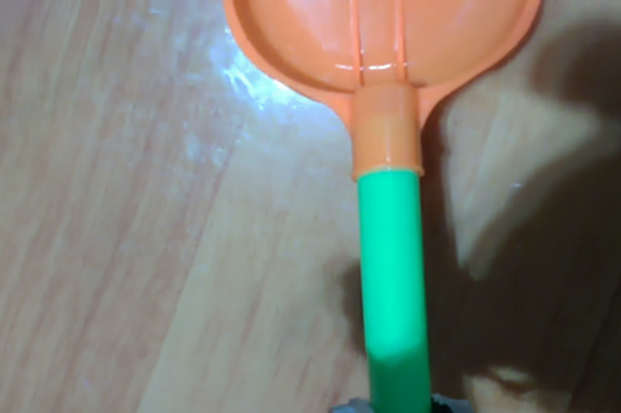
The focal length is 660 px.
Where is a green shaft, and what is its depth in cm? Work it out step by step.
Location: (387, 188)
Edge pixels: (363, 317), (424, 314)
Size in pixels = √((424 - 363)² + (317 - 314)²) = 61 px
Physical size ≈ 1.6 cm
Depth = focal length × physical size / size in pixels = 660 × 1.6 / 61 = 17.3 cm
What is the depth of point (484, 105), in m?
0.257
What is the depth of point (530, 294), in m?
0.274
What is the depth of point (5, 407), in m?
0.331
